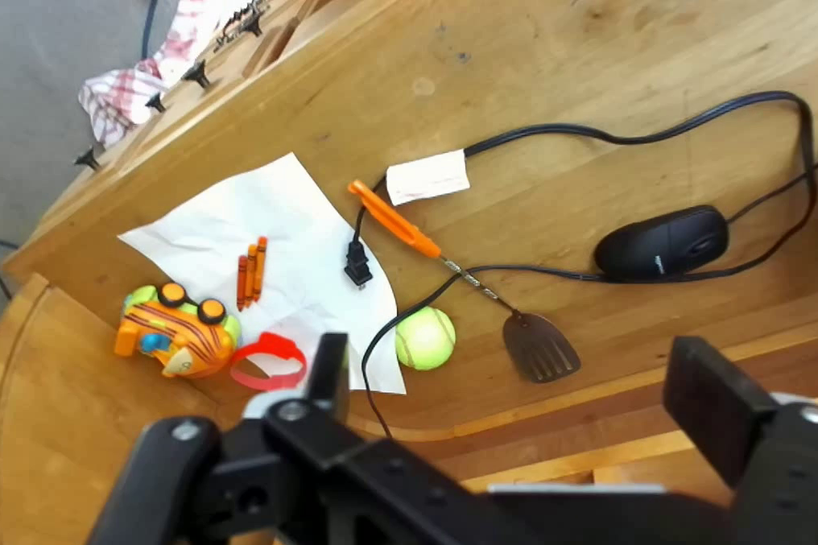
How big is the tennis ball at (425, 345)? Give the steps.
Actual span ~ 6.2 cm
Edges: (425, 307), (425, 370)
Span in the image = 370 - 307 = 63 px
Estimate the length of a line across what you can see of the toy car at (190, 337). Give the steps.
Actual span ~ 11.8 cm
Edges: (122, 310), (232, 354)
Span in the image = sqrt((232 - 122)**2 + (354 - 310)**2) = 118 px
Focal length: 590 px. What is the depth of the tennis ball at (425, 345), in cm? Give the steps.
Depth = focal length * actual span / span in the image = 590 * 6.2 / 63 = 58.1 cm
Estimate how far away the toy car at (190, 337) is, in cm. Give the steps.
Depth = focal length * actual span / span in the image = 590 * 11.8 / 118 = 59.0 cm
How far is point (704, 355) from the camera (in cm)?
14.3
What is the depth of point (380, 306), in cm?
59.1
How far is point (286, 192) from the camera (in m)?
0.52
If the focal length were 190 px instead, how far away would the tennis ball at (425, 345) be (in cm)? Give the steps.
Depth = focal length * actual span / span in the image = 190 * 6.2 / 63 = 18.7 cm
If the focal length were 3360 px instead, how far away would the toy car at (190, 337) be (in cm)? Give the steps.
Depth = focal length * actual span / span in the image = 3360 * 11.8 / 118 = 336.0 cm
